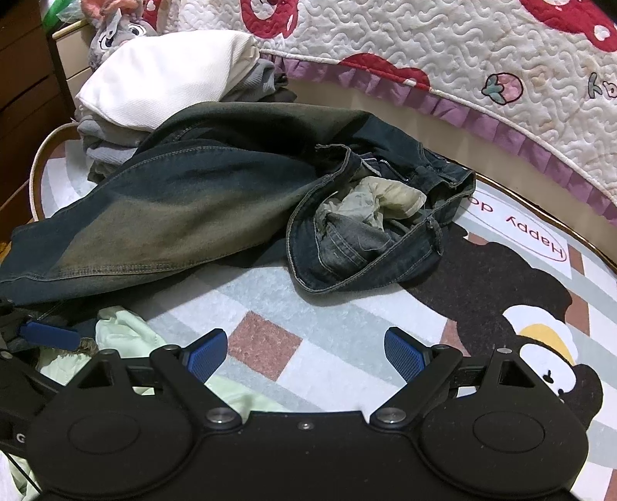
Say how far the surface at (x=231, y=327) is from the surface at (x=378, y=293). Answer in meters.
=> 0.178
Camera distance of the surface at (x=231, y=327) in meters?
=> 0.319
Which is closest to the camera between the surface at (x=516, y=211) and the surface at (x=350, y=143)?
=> surface at (x=350, y=143)
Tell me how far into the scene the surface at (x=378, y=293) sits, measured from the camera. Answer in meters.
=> 0.343
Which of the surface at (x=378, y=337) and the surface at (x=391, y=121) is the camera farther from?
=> surface at (x=391, y=121)
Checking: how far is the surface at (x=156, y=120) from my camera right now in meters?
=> 0.302
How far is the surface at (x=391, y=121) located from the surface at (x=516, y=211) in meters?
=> 0.321
